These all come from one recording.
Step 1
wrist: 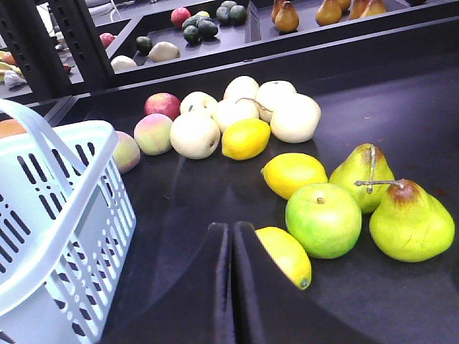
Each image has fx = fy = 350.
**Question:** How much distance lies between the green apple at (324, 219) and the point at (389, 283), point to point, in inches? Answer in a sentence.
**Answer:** The distance from the green apple at (324, 219) to the point at (389, 283) is 3.5 inches.

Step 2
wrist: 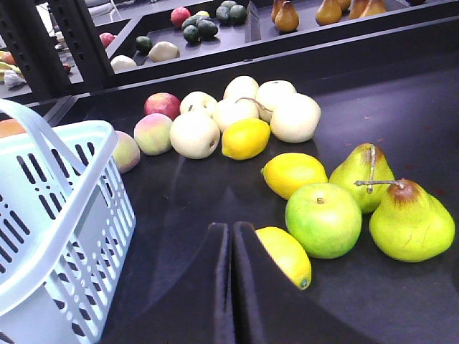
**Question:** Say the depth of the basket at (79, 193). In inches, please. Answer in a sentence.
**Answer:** Seen from the camera, the basket at (79, 193) lies at a depth of 12.8 inches.

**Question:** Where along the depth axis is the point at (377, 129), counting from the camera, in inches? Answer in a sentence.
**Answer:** The point at (377, 129) has a depth from the camera of 23.0 inches.

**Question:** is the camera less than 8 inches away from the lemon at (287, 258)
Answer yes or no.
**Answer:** No.

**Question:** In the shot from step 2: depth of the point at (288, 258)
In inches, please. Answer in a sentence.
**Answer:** The point at (288, 258) appears at a camera distance of 13.7 inches.

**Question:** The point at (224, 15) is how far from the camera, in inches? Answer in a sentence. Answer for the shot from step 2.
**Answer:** Measured from the camera, the point at (224, 15) is 53.5 inches away.

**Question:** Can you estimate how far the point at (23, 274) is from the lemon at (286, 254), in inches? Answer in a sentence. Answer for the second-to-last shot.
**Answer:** The distance of the lemon at (286, 254) from the point at (23, 274) is about 8.8 inches.

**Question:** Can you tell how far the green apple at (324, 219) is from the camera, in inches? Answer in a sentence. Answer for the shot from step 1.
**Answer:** From where the picture was taken, the green apple at (324, 219) is about 14.1 inches away.

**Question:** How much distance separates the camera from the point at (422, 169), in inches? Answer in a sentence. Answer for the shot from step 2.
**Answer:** The camera sees the point at (422, 169) at a depth of 19.1 inches.

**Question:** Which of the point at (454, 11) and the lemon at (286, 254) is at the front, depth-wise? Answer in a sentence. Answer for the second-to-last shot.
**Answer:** Between the point at (454, 11) and the lemon at (286, 254), the one closer to the camera is the lemon at (286, 254).

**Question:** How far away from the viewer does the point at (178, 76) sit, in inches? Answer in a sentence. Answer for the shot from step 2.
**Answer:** As far as I can tell, the point at (178, 76) is 31.6 inches from the camera.

